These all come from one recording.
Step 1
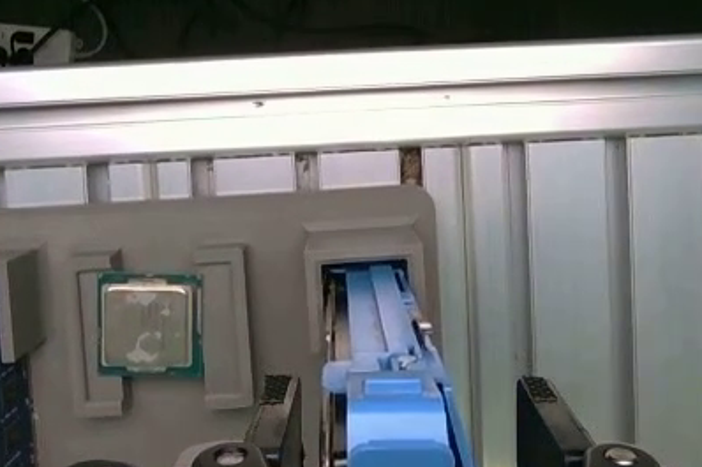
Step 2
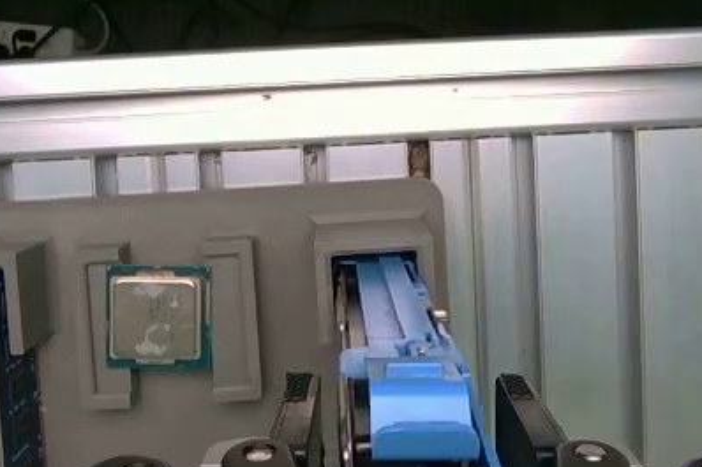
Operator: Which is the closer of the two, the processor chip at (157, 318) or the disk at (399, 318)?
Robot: The disk
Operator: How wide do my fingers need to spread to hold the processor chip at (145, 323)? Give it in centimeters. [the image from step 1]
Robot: 3.7 centimeters
